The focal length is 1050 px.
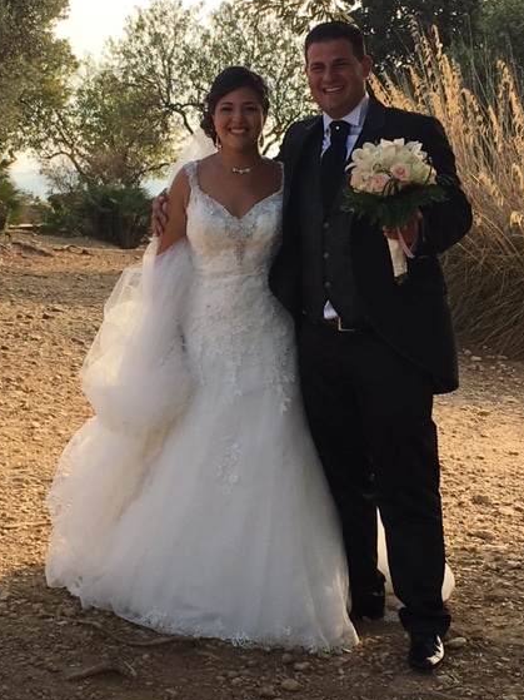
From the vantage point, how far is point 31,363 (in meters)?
7.89

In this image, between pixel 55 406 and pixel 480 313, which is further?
pixel 480 313

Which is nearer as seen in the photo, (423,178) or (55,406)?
(423,178)

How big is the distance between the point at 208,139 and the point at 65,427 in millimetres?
2984

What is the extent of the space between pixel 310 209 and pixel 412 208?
1.70 ft

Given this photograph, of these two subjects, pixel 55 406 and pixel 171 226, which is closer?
pixel 171 226

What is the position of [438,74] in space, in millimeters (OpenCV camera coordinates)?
(1613, -2517, 9536)

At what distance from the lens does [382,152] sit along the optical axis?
3.16 metres

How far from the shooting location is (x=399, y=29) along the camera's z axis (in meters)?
22.1

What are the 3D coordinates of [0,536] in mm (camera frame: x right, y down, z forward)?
(-1186, 845, 4759)

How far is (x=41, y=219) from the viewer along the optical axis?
69.6ft

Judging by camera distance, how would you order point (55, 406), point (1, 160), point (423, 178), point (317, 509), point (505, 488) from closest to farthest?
point (423, 178)
point (317, 509)
point (505, 488)
point (55, 406)
point (1, 160)

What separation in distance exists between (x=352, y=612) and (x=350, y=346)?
1100mm

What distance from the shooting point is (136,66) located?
1185 inches

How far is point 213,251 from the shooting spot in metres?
3.91

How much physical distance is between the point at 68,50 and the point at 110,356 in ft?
58.8

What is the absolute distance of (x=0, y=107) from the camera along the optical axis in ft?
58.4

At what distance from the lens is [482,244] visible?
9.05 metres

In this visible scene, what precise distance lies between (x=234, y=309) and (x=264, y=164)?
56cm

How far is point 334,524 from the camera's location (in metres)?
3.87

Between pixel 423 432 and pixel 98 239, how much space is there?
15090mm

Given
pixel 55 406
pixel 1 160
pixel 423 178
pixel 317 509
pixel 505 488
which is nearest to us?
pixel 423 178

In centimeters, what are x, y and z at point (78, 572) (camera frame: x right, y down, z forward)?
(-72, 87, 411)
